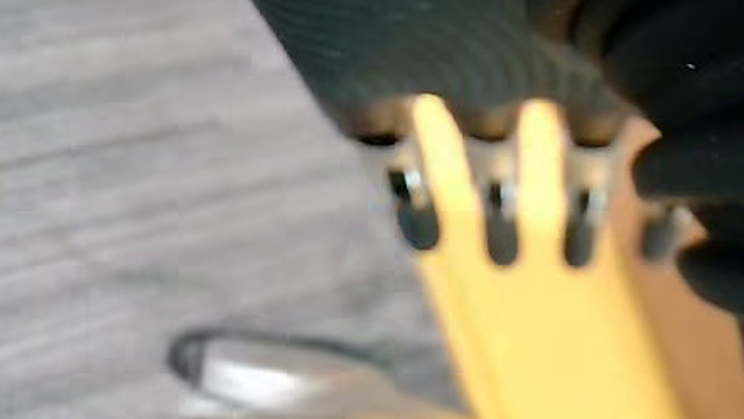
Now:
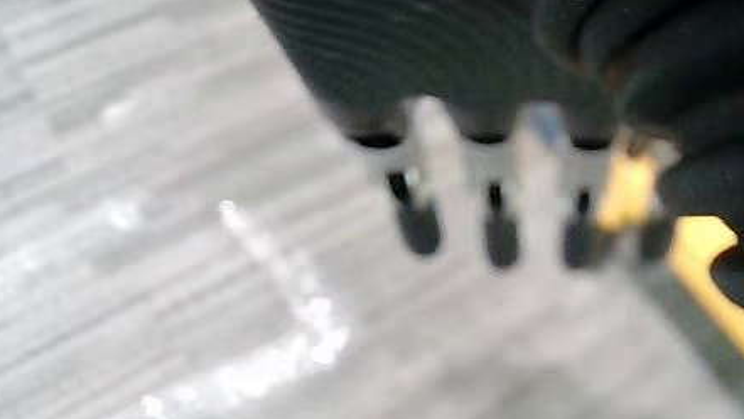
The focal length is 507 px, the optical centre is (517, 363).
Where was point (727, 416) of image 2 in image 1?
[391, 246]
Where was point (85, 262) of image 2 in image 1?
out of view
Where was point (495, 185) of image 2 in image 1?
on the gripper
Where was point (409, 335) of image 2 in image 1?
[23, 26]
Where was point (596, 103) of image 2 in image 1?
on the gripper
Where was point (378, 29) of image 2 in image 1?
on the gripper
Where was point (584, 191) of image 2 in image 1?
on the gripper
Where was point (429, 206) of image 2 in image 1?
on the gripper
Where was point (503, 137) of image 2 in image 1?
on the gripper
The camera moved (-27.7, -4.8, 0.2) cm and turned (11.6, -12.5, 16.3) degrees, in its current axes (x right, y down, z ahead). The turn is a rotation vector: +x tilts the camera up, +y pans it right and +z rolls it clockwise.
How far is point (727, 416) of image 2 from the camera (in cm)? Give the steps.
Same point in image 1: (391, 246)
Lens distortion: small
With the camera's turn undone = (391, 246) rotated by (-11.6, 12.5, -16.3) degrees = (492, 374)
Parallax in x = 492 − 727 = -235 px
Pixels from centre = 492 − 517 = -25 px
Depth = (focal length × move right − pixels from centre × move ahead) ÷ parallax = (507 × (-27.7) − (-25) × 0.2) ÷ (-235) = (-14043.9 − (-5)) ÷ (-235) = -14038.9 ÷ (-235) = 59.7 cm
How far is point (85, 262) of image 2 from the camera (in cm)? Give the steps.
Same point in image 1: out of view, so can't triangulate
Depth by eye ≈ 61.1 cm
